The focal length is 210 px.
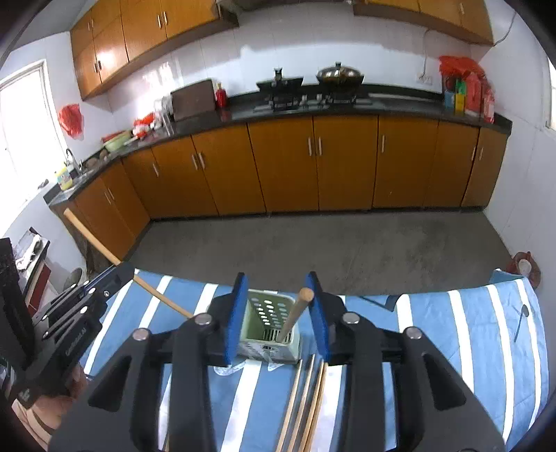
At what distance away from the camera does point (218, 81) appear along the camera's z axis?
141.7 centimetres

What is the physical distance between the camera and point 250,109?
4.176 ft

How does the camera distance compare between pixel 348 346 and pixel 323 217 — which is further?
pixel 323 217

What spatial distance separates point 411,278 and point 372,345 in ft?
4.02

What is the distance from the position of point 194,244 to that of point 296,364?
4.574 ft

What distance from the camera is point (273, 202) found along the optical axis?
59.16 inches

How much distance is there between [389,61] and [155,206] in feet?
7.54

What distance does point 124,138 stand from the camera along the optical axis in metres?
1.57

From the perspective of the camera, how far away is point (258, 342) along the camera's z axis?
20.8 centimetres

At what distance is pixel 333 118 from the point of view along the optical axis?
3.429ft

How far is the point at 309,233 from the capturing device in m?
1.42

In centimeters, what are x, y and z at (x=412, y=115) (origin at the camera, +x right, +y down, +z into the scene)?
(77.7, -64.1, 92.1)

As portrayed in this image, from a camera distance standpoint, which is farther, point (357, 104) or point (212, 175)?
point (212, 175)

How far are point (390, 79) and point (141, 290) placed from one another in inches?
77.16

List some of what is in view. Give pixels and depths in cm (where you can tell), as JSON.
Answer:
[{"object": "holder", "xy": [268, 309], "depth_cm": 26.8}, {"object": "cloth", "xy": [452, 348]}, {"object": "small spoon", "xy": [521, 322]}]

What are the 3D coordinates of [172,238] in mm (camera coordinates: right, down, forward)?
(-863, 95, 1619)

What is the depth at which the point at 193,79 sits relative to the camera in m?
1.41
